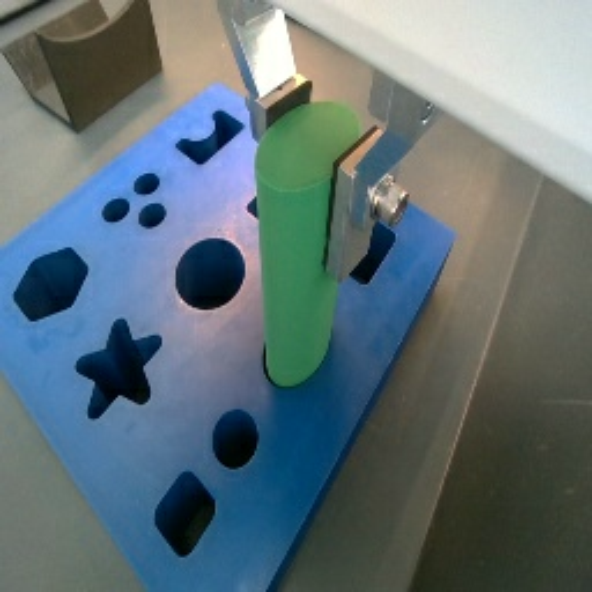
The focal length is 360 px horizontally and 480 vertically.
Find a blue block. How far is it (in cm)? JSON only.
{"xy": [132, 329], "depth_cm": 20.9}
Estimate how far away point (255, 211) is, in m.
0.269
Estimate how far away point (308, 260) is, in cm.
13.4
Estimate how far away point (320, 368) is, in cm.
20.0
